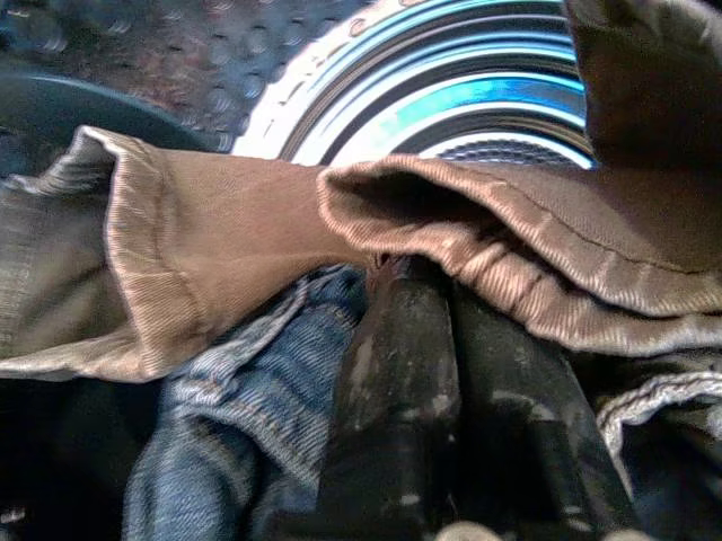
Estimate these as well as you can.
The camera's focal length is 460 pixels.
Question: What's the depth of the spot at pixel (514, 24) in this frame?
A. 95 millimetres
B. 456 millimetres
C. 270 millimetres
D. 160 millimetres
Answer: B

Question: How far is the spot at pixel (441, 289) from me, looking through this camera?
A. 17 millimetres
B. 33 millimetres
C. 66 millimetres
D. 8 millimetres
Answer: C

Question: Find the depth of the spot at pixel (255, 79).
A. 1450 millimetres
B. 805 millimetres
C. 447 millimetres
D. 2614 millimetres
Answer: C

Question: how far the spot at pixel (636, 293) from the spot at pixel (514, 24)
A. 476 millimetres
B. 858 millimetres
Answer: A

